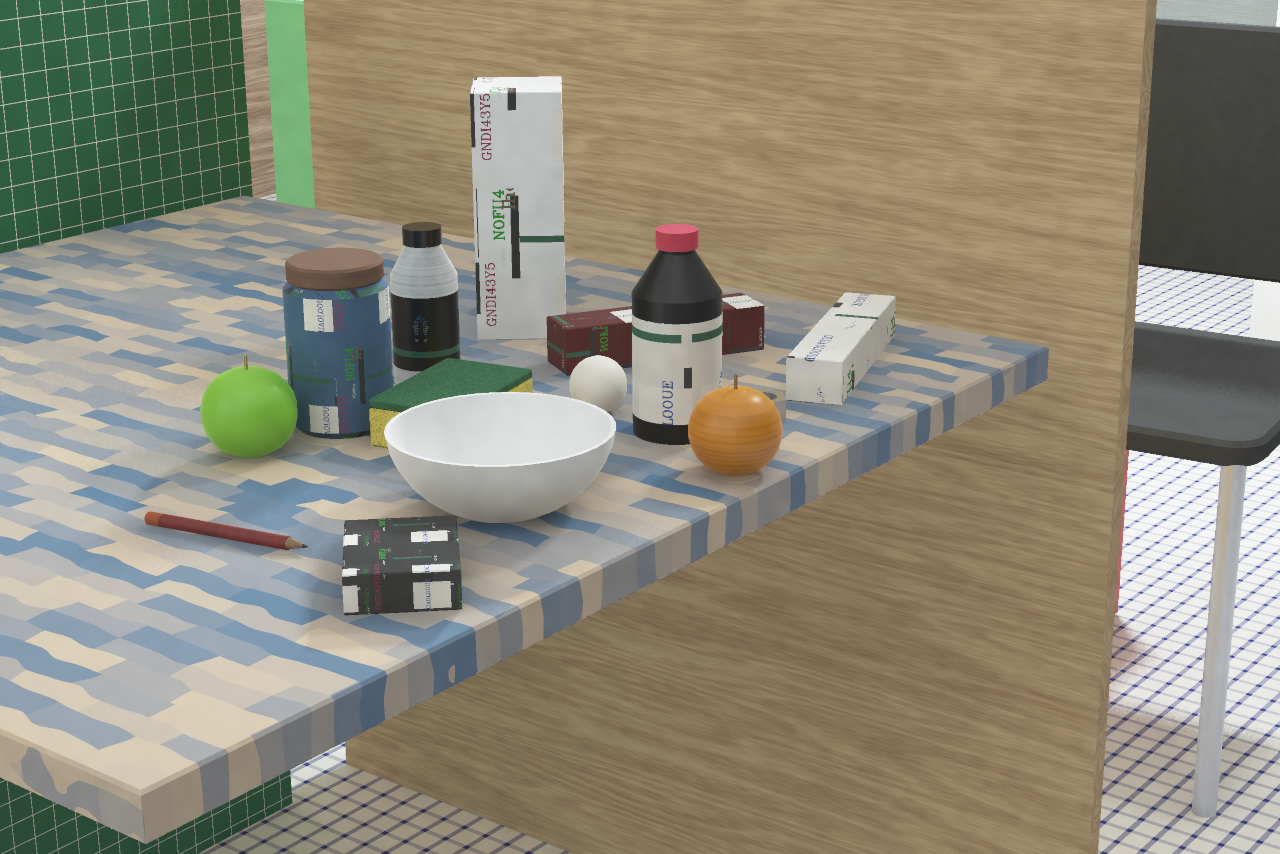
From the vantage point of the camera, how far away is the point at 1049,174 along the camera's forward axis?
1.85 meters

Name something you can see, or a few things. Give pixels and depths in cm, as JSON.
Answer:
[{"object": "ball", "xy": [598, 382], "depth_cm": 157.7}, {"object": "box", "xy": [401, 565], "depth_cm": 125.9}]

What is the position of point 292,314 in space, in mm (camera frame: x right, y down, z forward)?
(-245, -79, 1528)

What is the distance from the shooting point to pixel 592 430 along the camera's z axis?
4.736 feet

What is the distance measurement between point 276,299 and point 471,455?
1.672ft

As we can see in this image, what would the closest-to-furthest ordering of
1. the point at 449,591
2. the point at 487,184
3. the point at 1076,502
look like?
the point at 449,591 → the point at 487,184 → the point at 1076,502

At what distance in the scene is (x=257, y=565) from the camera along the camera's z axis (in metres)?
1.33

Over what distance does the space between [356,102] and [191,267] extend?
0.40 metres

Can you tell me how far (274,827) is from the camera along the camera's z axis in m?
2.50

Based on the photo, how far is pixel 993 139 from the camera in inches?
73.87

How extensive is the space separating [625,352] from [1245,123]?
1.25 m

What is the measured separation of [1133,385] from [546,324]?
1.01 meters

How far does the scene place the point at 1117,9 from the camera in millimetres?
1775

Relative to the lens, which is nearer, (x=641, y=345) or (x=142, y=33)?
(x=641, y=345)

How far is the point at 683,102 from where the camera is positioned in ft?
6.79

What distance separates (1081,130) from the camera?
1.82m

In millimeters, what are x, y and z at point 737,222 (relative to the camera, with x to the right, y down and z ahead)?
(93, -195, 2068)

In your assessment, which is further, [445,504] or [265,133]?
[265,133]
